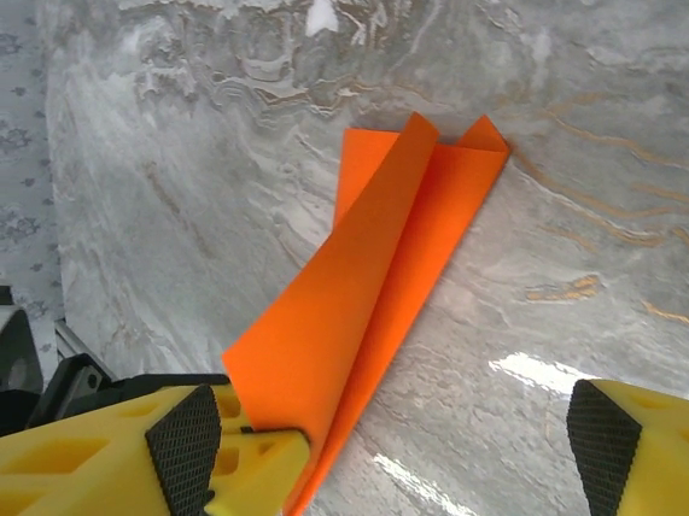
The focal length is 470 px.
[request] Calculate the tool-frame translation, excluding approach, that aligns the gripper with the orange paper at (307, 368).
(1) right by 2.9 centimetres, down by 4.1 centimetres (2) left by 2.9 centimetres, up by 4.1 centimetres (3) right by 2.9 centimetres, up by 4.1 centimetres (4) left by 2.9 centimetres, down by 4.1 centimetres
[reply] 4
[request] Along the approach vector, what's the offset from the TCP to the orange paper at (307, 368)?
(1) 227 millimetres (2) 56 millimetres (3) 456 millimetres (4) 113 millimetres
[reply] 2
